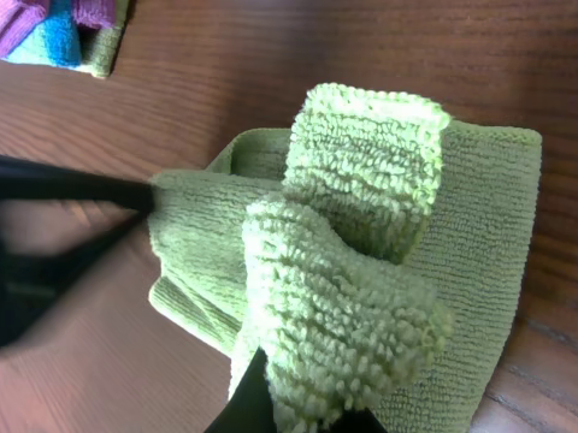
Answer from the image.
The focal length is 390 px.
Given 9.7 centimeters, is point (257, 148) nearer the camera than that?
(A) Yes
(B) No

(B) No

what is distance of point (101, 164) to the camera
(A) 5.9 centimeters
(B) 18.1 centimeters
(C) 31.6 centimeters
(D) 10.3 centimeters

(C) 31.6 centimeters

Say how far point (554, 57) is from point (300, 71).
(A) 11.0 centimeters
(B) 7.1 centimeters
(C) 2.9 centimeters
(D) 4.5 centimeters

(A) 11.0 centimeters

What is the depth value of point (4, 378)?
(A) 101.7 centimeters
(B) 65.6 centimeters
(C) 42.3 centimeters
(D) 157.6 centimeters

(C) 42.3 centimeters

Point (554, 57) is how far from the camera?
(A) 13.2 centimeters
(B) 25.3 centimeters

(A) 13.2 centimeters

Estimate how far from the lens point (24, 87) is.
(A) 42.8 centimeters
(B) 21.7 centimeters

(A) 42.8 centimeters

